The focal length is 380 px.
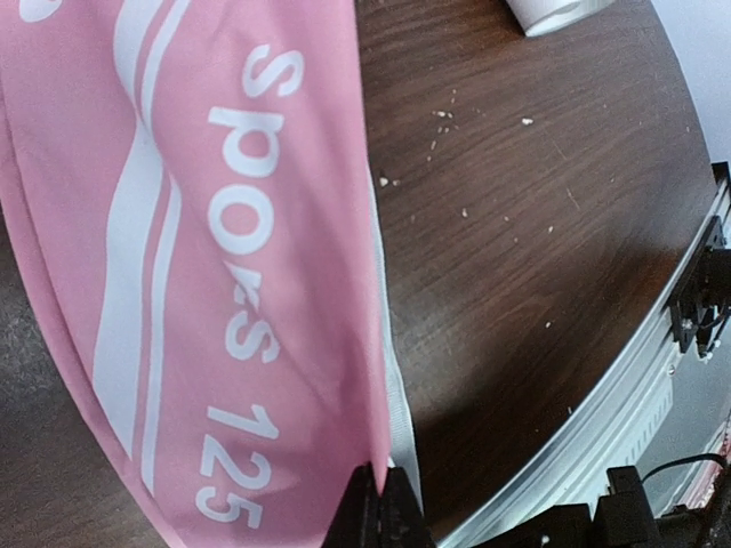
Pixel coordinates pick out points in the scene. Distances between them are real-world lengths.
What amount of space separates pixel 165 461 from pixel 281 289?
8.0 centimetres

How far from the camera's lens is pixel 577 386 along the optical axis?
0.225 metres

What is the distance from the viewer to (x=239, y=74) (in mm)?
121

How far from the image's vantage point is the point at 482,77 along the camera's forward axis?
0.600ft

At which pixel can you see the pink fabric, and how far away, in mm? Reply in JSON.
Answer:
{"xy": [207, 228], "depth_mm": 120}

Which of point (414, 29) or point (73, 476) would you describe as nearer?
point (73, 476)

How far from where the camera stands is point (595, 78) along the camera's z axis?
0.754 feet

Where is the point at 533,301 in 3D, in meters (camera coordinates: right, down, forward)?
(0.089, 0.009, 0.202)

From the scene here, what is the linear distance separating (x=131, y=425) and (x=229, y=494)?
4.6 centimetres

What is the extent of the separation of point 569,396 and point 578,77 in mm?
221

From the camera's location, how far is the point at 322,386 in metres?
0.143

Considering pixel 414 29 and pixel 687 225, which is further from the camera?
pixel 687 225

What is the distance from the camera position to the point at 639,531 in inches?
3.81

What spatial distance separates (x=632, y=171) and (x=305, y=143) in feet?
0.854

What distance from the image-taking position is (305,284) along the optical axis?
13.6 cm

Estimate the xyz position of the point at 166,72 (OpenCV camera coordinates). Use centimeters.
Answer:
(-7.5, -7.7, 11.0)

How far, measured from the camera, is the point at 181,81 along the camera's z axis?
0.113m

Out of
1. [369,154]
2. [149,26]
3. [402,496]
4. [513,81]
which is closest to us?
[402,496]
